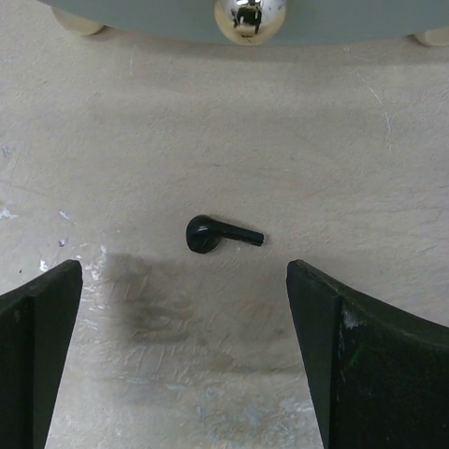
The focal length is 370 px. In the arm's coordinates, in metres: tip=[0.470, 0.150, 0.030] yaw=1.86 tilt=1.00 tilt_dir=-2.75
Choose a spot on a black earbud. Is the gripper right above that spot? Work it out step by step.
Black earbud: pixel (206, 231)
Spot straight below the gripper: (188, 268)
Gap right in the image ~ 0.008 m
Gap up in the image ~ 0.016 m
Image right, in the arm's axes = (cos(yaw), sin(yaw)) = (cos(1.86), sin(1.86)) = (-0.285, 0.958)
Image up, in the arm's axes = (-sin(yaw), cos(yaw)) = (-0.958, -0.285)
Move = gap right * image right + gap up * image up = 0.008 * (-0.285, 0.958) + 0.016 * (-0.958, -0.285) = (-0.018, 0.003) m
Target = tip + move = (0.470, 0.150) + (-0.018, 0.003) = (0.452, 0.153) m
Distance to move = sqrt((-0.018)**2 + 0.003**2) = 0.018 m
Lined up (within 0.02 m)? 0.018 < 0.02, so yes
